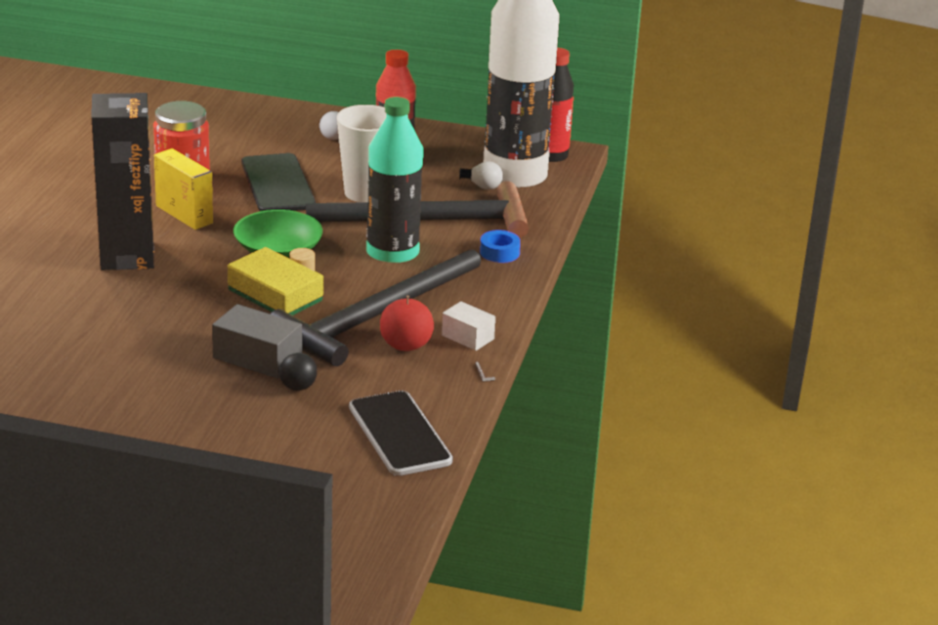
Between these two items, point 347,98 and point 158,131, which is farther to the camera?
point 347,98

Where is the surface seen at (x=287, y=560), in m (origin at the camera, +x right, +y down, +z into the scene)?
(-0.137, 0.187, 1.472)

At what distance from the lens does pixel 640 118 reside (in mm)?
5086

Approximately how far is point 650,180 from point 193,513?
3.41 m

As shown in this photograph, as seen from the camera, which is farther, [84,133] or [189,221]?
[84,133]

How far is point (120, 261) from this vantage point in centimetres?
239.7

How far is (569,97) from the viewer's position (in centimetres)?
267.4

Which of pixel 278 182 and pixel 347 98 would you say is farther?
pixel 347 98

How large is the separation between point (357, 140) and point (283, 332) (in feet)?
1.35

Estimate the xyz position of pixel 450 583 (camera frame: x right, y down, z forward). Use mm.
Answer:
(-31, 471, 3386)

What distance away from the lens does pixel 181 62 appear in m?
3.01

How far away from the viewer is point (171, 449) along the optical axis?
146.4cm

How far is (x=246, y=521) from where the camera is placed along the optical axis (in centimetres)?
146.4

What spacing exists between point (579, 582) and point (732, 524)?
0.40 metres

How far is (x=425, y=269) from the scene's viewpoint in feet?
8.01

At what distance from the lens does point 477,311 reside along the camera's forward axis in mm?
2297

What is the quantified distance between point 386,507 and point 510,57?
77.7 centimetres

